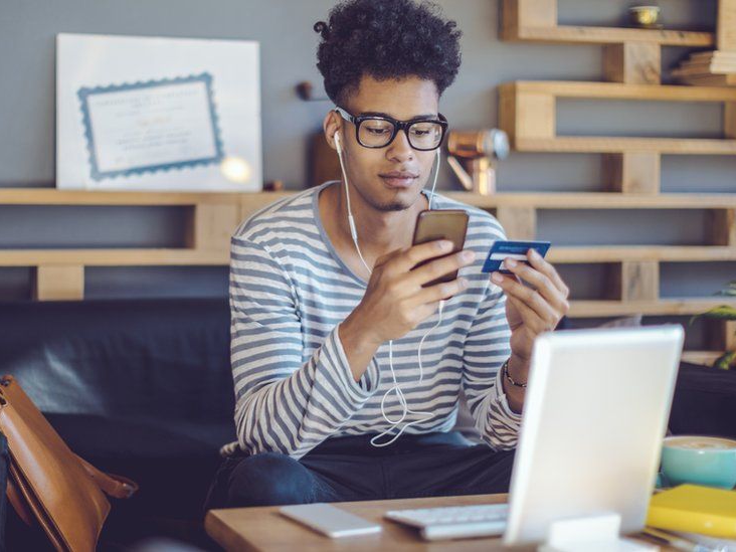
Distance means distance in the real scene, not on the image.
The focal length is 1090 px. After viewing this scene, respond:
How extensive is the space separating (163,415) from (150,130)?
2.73ft

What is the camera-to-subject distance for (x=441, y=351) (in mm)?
2003

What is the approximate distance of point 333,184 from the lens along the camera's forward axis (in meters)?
2.10

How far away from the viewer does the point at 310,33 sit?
10.1ft

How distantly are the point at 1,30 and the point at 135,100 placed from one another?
0.38 m

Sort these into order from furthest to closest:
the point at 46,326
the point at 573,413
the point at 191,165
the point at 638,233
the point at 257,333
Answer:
the point at 638,233, the point at 191,165, the point at 46,326, the point at 257,333, the point at 573,413

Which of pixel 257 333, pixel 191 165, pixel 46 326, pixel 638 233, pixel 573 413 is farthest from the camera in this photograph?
pixel 638 233

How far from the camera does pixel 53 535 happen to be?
1893 millimetres

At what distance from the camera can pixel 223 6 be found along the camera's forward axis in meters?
3.00

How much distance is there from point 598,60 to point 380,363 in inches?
70.2

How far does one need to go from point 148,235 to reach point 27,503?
1212 millimetres

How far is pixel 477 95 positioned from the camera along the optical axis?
326cm

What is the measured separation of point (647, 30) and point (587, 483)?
2.48m

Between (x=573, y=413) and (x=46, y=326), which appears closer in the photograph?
(x=573, y=413)

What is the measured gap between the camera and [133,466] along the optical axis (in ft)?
7.86

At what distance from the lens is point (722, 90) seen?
341 cm

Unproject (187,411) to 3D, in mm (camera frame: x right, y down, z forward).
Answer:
(-430, 323, 2581)

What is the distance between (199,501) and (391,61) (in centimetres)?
105

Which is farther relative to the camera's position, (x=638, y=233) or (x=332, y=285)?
(x=638, y=233)

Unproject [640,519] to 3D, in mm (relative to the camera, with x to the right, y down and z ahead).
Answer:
(291, 259, 1165)

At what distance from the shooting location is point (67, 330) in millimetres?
2520

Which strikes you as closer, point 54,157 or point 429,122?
point 429,122

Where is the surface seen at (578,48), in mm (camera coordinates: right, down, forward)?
(648, -700, 3364)
